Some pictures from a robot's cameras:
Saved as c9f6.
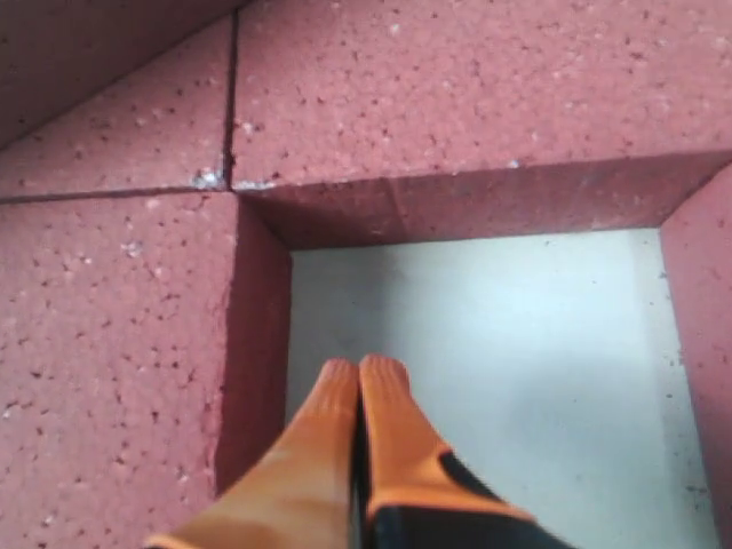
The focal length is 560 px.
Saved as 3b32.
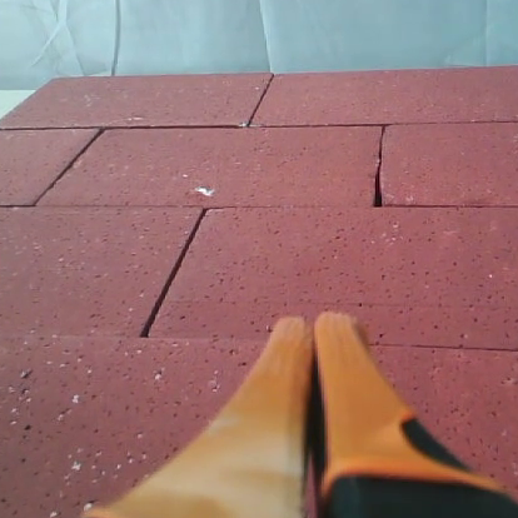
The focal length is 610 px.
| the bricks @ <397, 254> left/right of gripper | Right. |
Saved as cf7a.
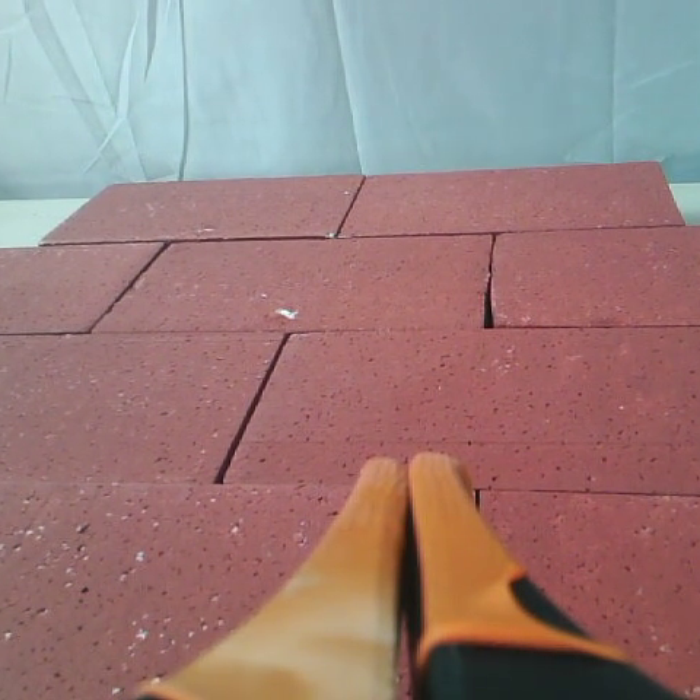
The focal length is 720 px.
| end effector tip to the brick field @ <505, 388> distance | 23.2 centimetres. |
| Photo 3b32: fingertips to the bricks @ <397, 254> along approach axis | 21.5 centimetres. |
